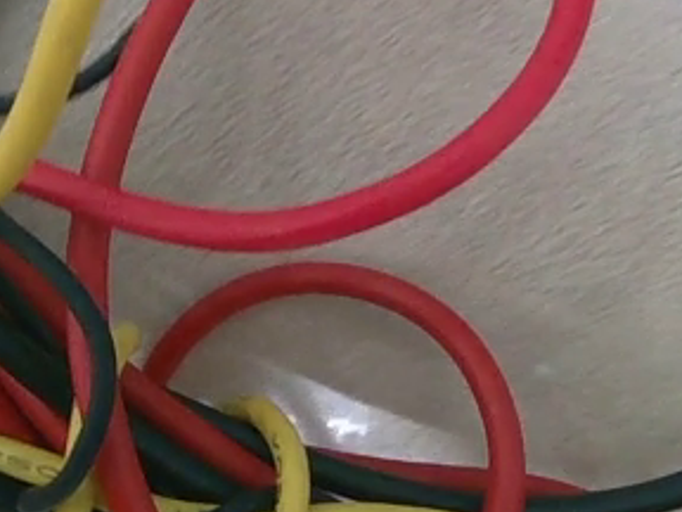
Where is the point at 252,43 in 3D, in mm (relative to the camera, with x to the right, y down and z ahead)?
(-9, -21, 89)

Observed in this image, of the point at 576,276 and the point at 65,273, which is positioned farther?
the point at 576,276

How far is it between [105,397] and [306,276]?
0.03 meters

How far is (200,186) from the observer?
9.5 cm

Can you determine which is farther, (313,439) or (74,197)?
(313,439)

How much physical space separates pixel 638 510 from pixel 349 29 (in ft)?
0.18

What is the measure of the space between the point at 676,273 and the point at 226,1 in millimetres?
52

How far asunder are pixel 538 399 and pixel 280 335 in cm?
2.8

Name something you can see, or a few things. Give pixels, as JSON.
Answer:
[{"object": "yellow cable", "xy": [282, 449]}]

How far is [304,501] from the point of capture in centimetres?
8.3

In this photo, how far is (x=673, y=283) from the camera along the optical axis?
0.307ft

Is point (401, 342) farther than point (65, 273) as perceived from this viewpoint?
Yes

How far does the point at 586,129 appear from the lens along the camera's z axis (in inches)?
3.50

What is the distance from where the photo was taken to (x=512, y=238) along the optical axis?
94mm

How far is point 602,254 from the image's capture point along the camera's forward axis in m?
0.09

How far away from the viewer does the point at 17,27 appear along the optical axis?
0.09m

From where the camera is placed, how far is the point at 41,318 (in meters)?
0.08

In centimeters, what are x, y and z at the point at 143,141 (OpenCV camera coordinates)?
(-2.0, -1.2, 9.4)
